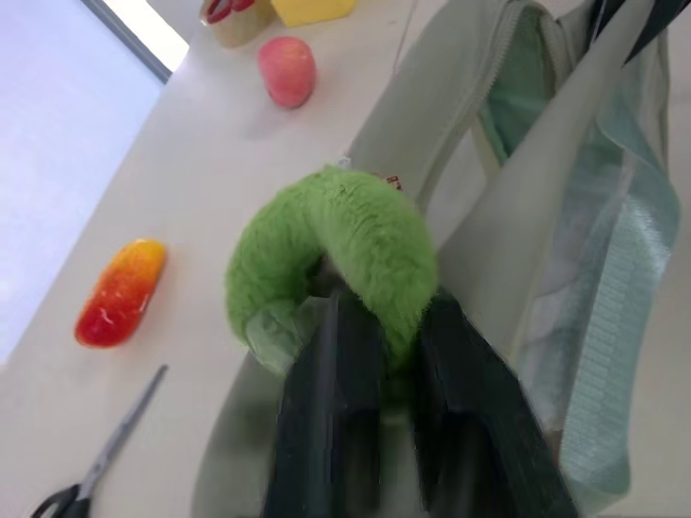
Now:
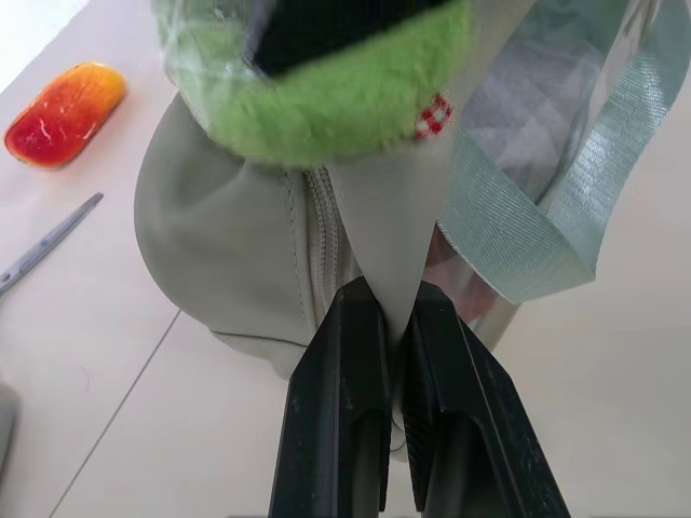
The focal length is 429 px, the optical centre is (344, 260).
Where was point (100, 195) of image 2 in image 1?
[164, 367]
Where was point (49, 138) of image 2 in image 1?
[111, 323]
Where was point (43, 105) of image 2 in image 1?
[102, 294]
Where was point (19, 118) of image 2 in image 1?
[85, 312]
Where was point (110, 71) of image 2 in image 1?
[152, 244]
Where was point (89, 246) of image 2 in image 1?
[165, 425]
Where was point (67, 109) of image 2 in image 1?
[122, 292]
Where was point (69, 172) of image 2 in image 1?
[132, 343]
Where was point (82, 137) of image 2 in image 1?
[138, 311]
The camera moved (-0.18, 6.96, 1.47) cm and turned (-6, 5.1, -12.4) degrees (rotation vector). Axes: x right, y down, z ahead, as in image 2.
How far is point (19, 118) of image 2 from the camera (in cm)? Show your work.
Same point in image 1: (85, 312)
Lens distortion: small
Without the rotation = (85, 312) rotated by (6, -5.1, 12.4) degrees = (30, 205)
Parallax in y = 205 - 118 = 87 px
Pixels from centre = 205 - 260 = -55 px
Depth = (focal length * move down - pixels from centre * move ahead) / parallax = (429 * 6.96 - (-55) * 1.47) / 87 = (2985.84 - (-80.85)) / 87 = 3066.69 / 87 = 35.2 cm
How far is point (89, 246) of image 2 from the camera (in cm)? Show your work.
Same point in image 1: (165, 425)
Lens distortion: small
Without the rotation = (165, 425) rotated by (6, -5.1, 12.4) degrees = (97, 335)
Parallax in y = 335 - 246 = 89 px
Pixels from centre = 335 - 260 = 75 px
Depth = (focal length * move down - pixels from centre * move ahead) / parallax = (429 * 6.96 - 75 * 1.47) / 89 = (2985.84 - 110.25) / 89 = 2875.59 / 89 = 32.3 cm
